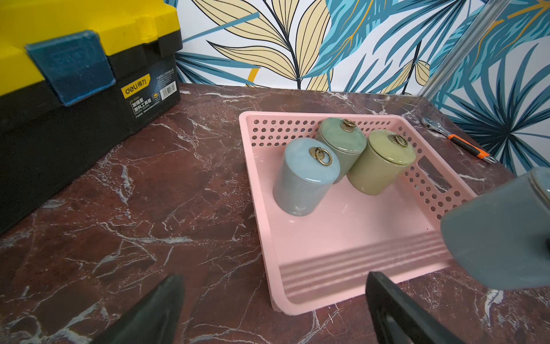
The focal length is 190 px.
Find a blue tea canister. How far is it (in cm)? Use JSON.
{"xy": [310, 170], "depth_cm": 24.3}
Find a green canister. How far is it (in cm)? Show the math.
Position in the image: (339, 134)
Edges: (333, 117), (352, 165)
Span in pixels = √((352 − 333)² + (165 − 117)²) = 52 px
Real span ≈ 8.1 cm
Depth = focal length × real span / span in pixels = 190 × 8.1 / 52 = 29.6 cm
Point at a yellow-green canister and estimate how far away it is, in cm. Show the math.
Position in the image: (388, 154)
Edges: (365, 148), (395, 178)
Span in pixels = √((395 − 365)² + (178 − 148)²) = 42 px
Real span ≈ 6.9 cm
Depth = focal length × real span / span in pixels = 190 × 6.9 / 42 = 31.2 cm
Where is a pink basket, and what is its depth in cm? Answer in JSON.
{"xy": [363, 233], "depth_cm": 30.9}
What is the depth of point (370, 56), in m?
0.589
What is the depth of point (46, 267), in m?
0.208
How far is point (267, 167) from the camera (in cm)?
35.1
